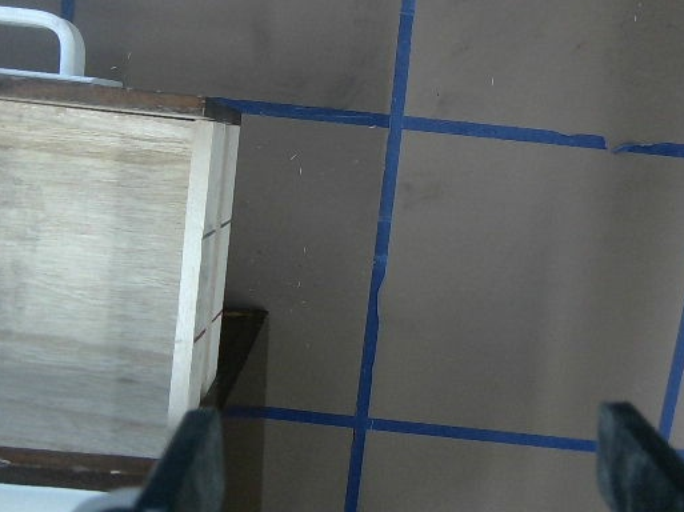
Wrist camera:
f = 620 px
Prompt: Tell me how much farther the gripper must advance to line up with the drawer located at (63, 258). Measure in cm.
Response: Roughly 18.5 cm ahead of the tips.

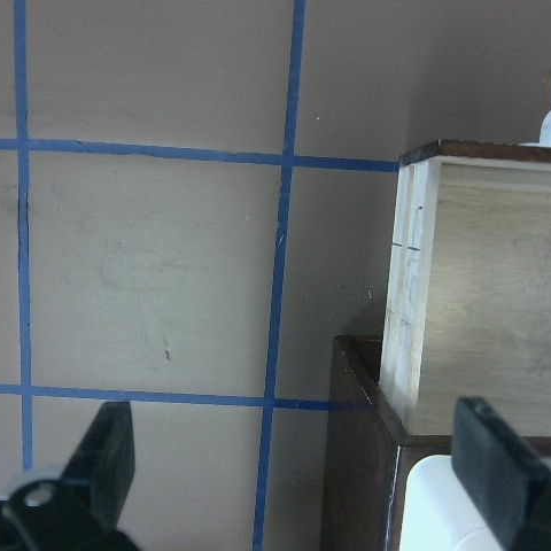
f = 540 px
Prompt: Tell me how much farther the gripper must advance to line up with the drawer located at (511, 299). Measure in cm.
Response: Roughly 23.4 cm ahead of the tips.

